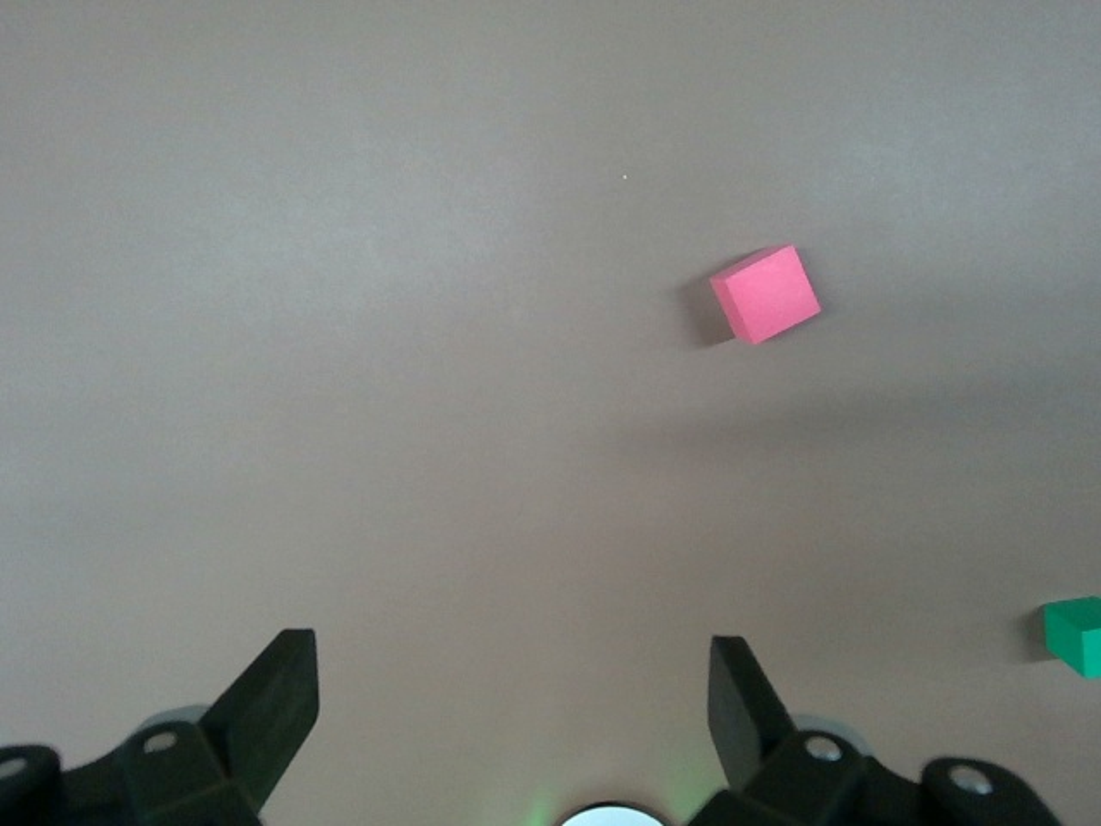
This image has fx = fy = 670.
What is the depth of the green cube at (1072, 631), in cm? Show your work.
True size ~ 6.0 cm
Edge pixels: (1072, 601), (1072, 666)
Size in the image = 666 - 601 = 65 px
Depth = focal length * true size / size in the image = 670 * 6.0 / 65 = 61.8 cm
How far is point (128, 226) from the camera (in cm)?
59.2
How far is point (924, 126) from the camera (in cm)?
55.5
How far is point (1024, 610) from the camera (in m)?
0.649
